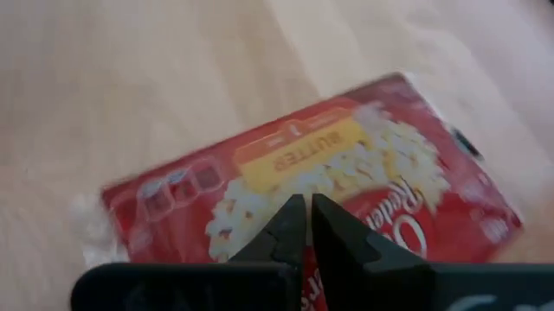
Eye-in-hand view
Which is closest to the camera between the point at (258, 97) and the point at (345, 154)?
the point at (345, 154)
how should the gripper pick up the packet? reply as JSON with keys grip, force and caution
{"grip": "pinch across opposite edges", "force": "light", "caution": "avoid crushing the contents or tearing the wrapper"}
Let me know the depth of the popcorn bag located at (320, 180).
approximately 0.115 meters
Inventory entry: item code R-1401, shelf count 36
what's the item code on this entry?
The item code is R-1401.
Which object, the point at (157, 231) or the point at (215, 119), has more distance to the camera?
the point at (215, 119)
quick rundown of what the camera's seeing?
A red packet with a yellow label and pictures of popcorn lies on a light, wood-look surface. Black gripper parts cover the bottom edge of the view and overlap the packet. The image is a bit blurry.
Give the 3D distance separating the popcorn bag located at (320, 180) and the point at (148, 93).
approximately 0.088 meters
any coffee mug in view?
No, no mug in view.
